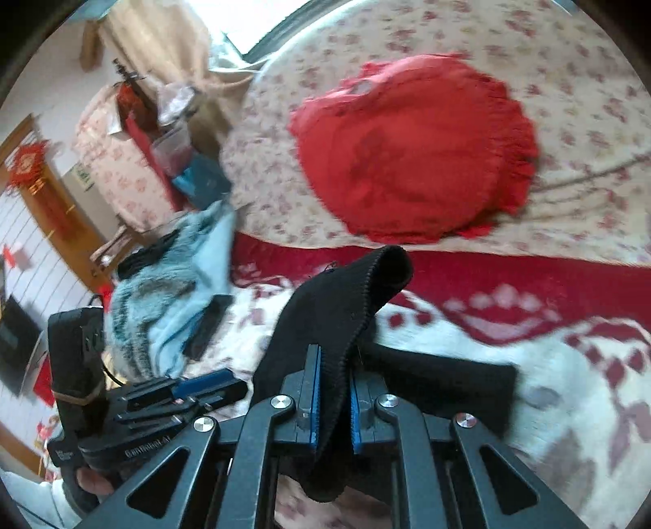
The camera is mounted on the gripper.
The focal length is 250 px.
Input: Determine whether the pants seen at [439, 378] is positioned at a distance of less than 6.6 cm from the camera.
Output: no
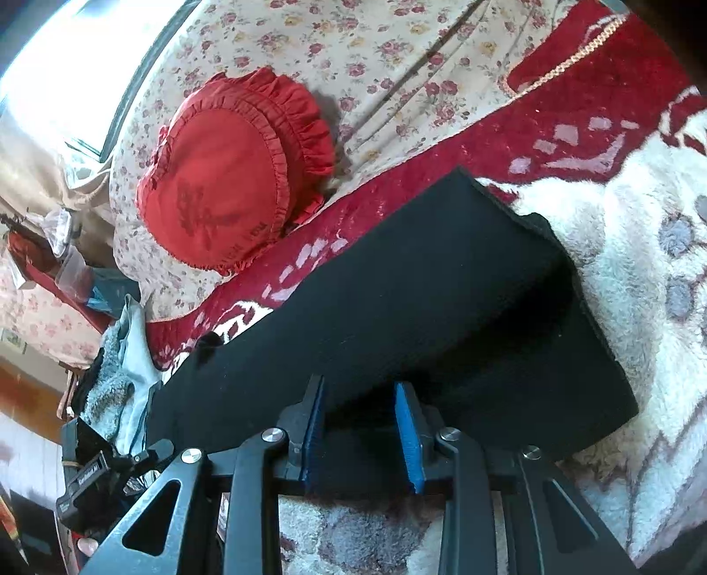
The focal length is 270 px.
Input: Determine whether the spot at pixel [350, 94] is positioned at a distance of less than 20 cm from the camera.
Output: no
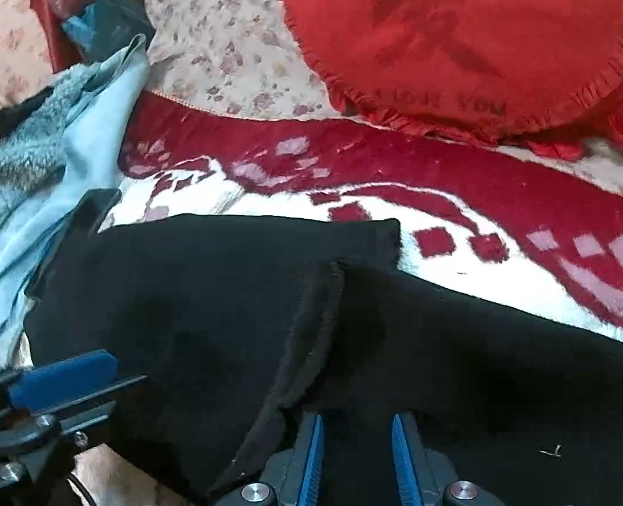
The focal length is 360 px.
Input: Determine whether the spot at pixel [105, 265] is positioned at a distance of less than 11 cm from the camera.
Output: no
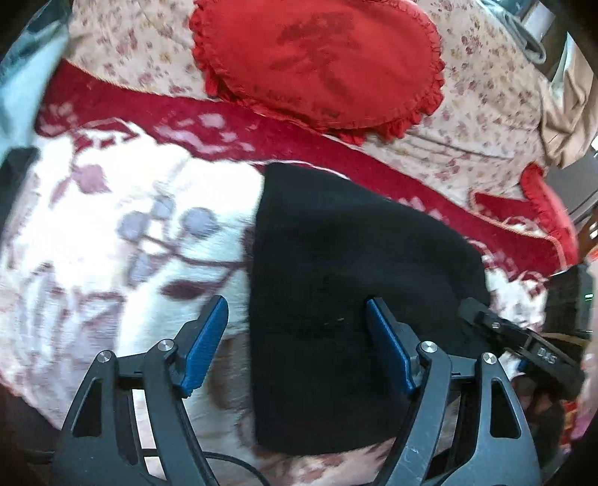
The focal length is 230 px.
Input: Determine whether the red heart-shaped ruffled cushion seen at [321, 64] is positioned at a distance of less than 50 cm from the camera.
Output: yes
